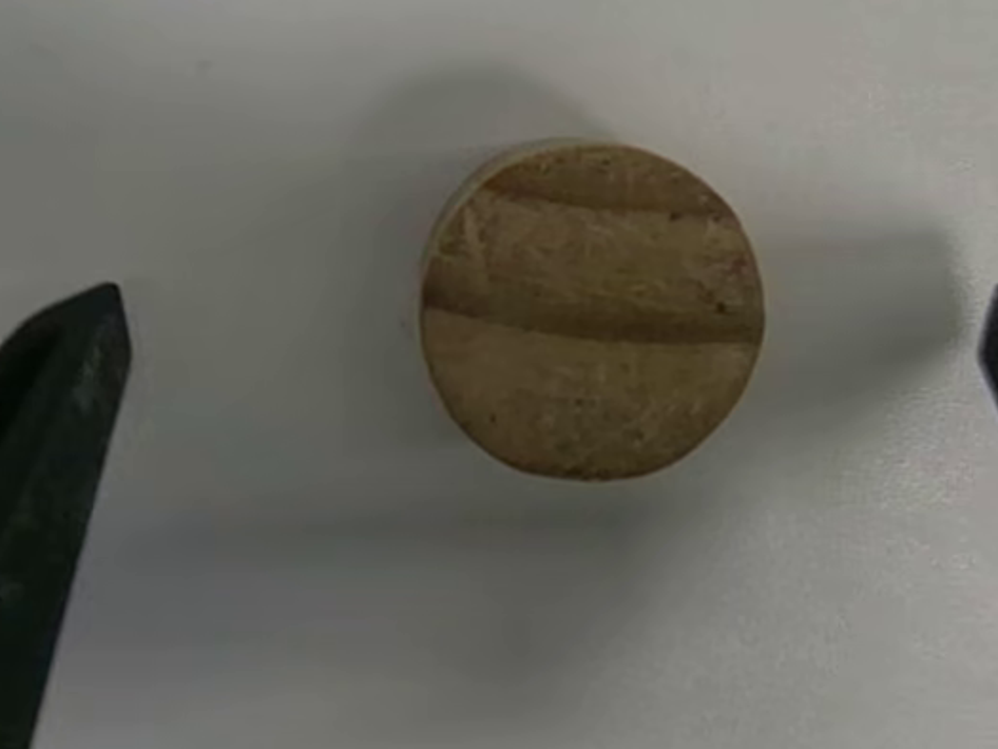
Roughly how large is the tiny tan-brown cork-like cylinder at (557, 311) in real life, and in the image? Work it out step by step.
Physical size: about 3.2 cm
Endpoints: (421, 311), (763, 311)
Size in pixels = 763 - 421 = 342 px
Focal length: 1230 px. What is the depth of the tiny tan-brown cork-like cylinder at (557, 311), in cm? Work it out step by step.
Distance from the camera = focal length * physical size / size in pixels = 1230 * 3.2 / 342 = 11.5 cm
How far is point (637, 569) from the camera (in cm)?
14.4
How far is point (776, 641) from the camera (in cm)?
14.6
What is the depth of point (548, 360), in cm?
11.7
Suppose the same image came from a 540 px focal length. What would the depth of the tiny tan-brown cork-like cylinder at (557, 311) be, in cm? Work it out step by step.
Distance from the camera = focal length * physical size / size in pixels = 540 * 3.2 / 342 = 5.1 cm
